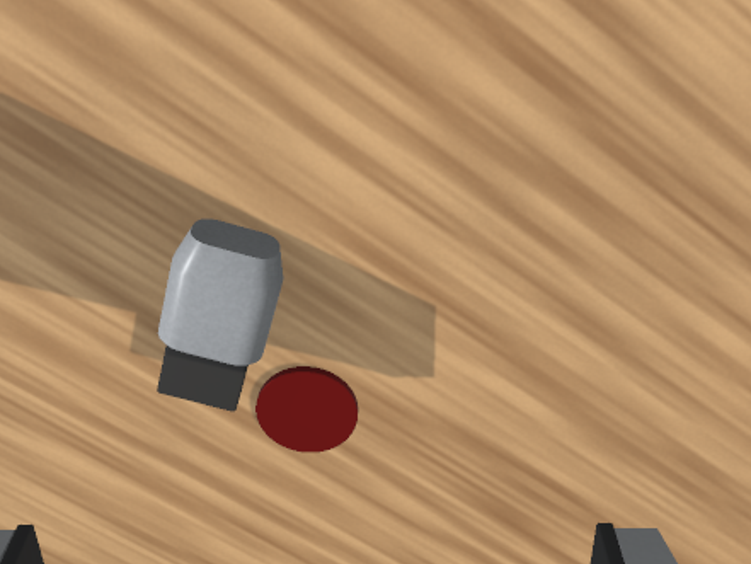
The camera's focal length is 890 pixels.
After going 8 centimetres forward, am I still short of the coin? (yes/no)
No
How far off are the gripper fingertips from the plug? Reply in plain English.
The plug is located 4.2 centimetres from the end effector's fingertips.
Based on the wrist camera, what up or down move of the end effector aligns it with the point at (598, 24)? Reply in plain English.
In gripper coordinates, the vertical delta from the gripper's pointing axis to the point at (598, 24) is 6.8 centimetres up.
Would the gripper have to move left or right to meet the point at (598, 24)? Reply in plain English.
Measured against the claw, the point at (598, 24) lies right.
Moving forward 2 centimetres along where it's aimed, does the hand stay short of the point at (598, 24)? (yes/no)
Yes
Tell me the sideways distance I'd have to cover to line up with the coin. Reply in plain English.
The left/right displacement of the coin relative to the tool tip is 0.4 centimetres left.
